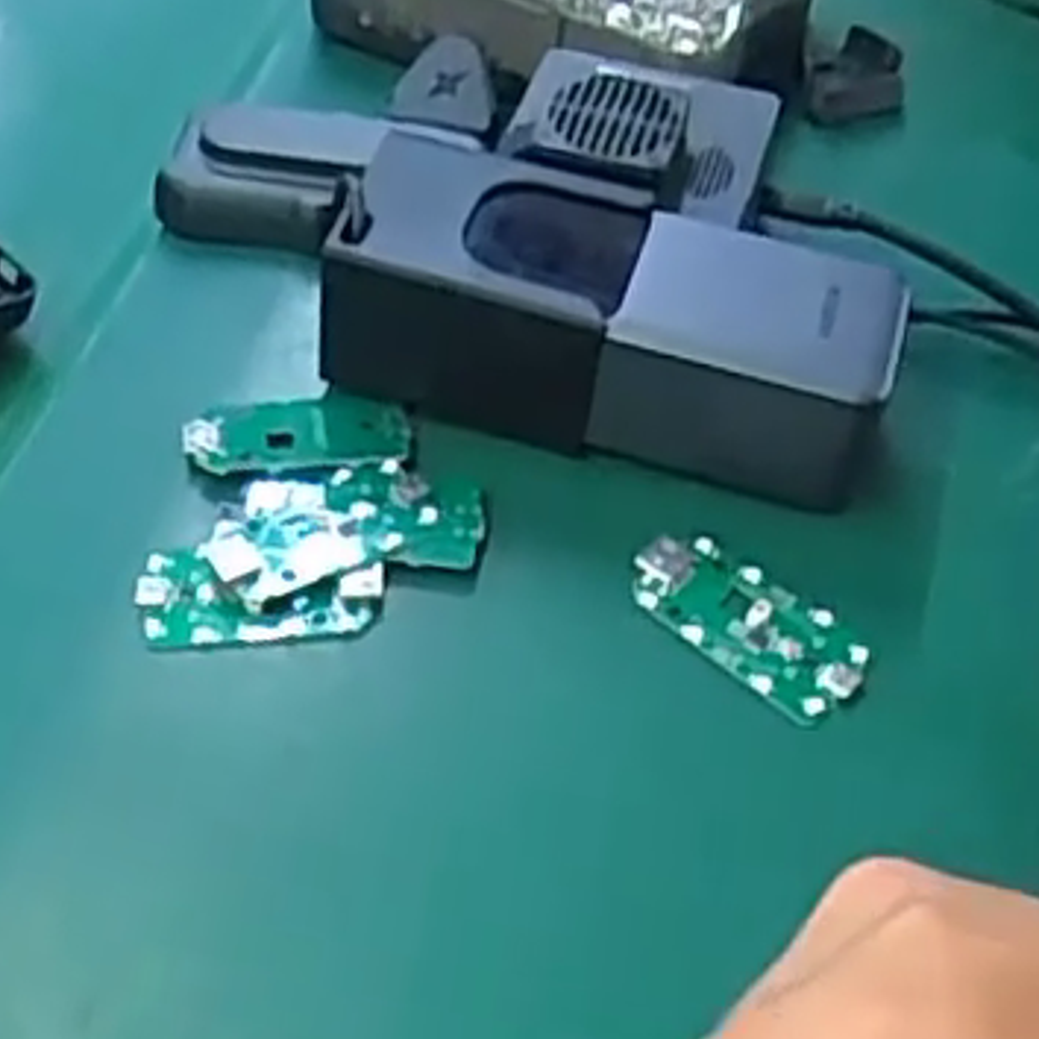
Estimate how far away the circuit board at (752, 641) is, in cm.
44.0
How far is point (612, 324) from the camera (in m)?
0.445
